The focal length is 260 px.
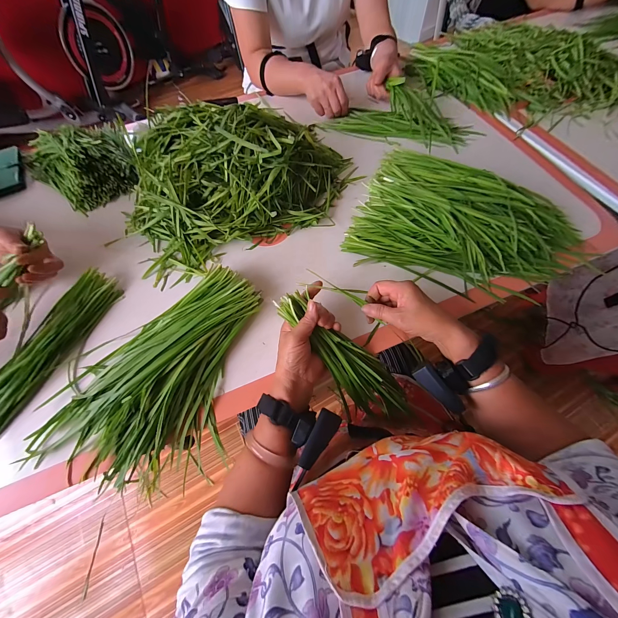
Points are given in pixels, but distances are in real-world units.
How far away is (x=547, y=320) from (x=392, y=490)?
1186mm

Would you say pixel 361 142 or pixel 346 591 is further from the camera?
pixel 361 142

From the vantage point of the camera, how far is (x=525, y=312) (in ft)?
3.598

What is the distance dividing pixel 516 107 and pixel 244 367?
2.873ft

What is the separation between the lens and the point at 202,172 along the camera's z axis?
460 mm

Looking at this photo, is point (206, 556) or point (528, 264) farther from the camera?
point (528, 264)

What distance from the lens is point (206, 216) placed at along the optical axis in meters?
0.461

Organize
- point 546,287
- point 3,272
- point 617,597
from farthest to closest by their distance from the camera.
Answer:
point 546,287 → point 3,272 → point 617,597

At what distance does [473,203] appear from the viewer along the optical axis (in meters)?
0.457

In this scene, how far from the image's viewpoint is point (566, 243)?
1.571 feet

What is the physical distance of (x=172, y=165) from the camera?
467mm

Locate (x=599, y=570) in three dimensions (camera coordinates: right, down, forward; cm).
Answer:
(17.0, 15.3, 15.4)

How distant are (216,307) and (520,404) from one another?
0.412 metres

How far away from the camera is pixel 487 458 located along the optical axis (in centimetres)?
22.1

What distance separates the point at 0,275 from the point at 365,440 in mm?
641

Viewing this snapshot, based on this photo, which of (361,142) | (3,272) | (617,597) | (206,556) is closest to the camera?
(617,597)

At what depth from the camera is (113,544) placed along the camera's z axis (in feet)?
2.887

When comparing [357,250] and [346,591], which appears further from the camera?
[357,250]

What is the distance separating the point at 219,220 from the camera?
0.483 metres

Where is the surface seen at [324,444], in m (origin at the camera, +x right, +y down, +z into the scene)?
(0.018, 0.166, 0.320)

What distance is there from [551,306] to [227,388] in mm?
1252

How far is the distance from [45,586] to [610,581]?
1.441 metres

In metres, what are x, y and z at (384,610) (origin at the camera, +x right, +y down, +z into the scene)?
(0.046, 0.186, 0.162)
